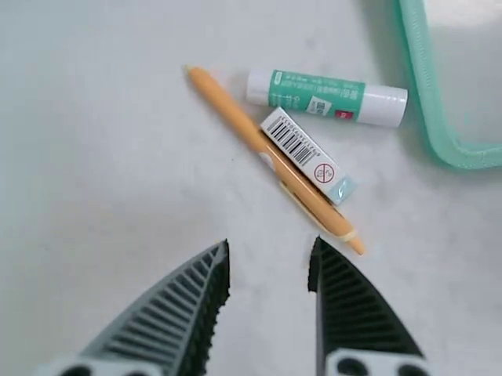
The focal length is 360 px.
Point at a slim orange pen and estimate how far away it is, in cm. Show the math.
Pixel: (309, 197)
Edge pixels: (187, 66), (361, 253)
Size in the image = √((361 − 187)² + (253 − 66)²) = 255 px
Physical size ≈ 13.4 cm
Depth = focal length × physical size / size in the image = 360 × 13.4 / 255 = 18.9 cm
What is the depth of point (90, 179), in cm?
20.4
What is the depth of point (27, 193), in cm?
21.0
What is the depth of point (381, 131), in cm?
18.2
